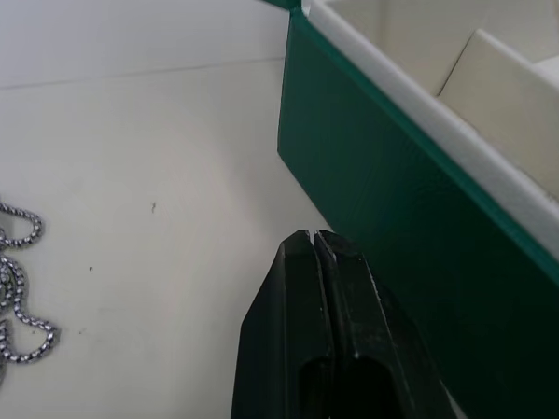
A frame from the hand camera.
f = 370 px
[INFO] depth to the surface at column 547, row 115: 14 centimeters
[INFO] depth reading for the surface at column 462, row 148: 8 centimeters
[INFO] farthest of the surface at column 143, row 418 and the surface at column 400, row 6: The surface at column 400, row 6
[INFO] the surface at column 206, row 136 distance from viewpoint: 15 centimeters
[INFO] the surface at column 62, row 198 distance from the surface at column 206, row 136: 6 centimeters
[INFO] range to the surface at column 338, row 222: 13 centimeters
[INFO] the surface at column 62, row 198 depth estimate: 13 centimeters
